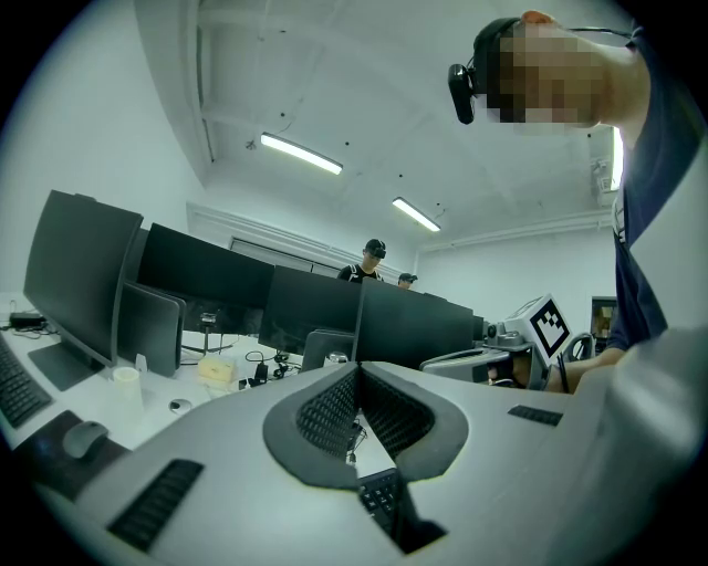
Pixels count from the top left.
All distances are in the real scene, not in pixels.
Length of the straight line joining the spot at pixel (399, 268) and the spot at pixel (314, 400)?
4.34 metres.
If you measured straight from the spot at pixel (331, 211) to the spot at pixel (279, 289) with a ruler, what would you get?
3.17 metres.
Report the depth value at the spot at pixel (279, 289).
0.69 metres.
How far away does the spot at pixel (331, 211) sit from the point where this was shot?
3.45 metres.
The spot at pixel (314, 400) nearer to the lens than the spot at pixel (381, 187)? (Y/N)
Y.
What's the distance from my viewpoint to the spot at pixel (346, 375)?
0.09 metres.
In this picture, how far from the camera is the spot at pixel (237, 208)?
2.61 metres.
